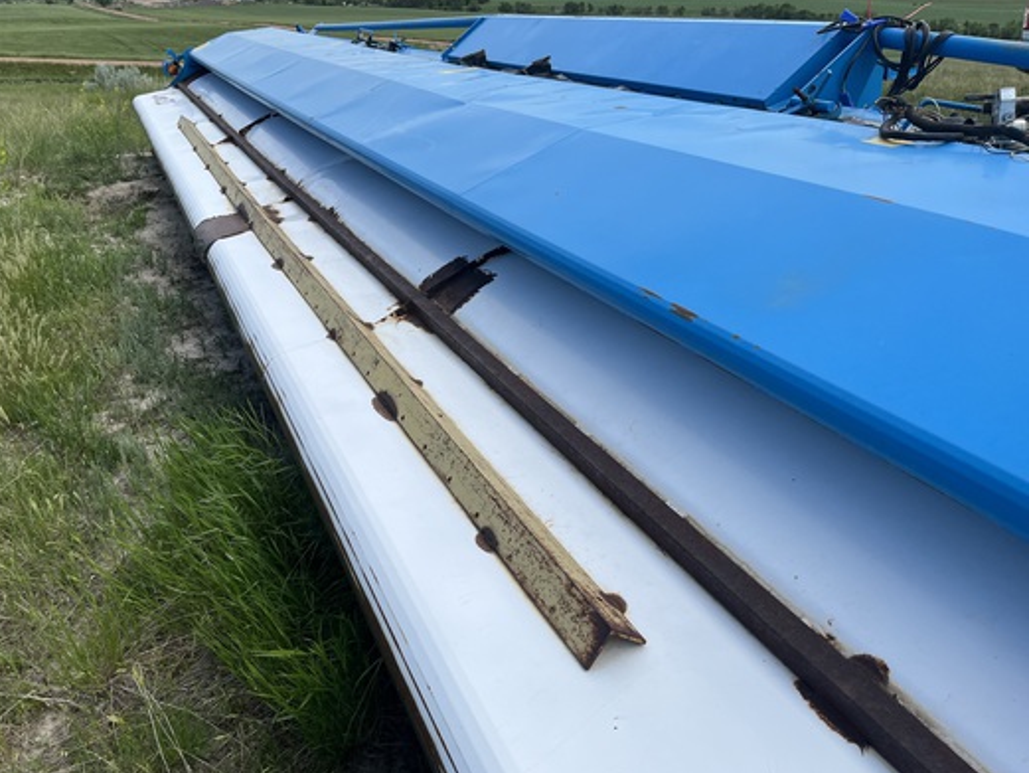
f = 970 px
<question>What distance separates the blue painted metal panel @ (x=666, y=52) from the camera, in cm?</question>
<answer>Looks like 473.4 centimetres.</answer>
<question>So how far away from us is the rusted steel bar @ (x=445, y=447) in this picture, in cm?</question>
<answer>It's about 226.3 centimetres away.</answer>
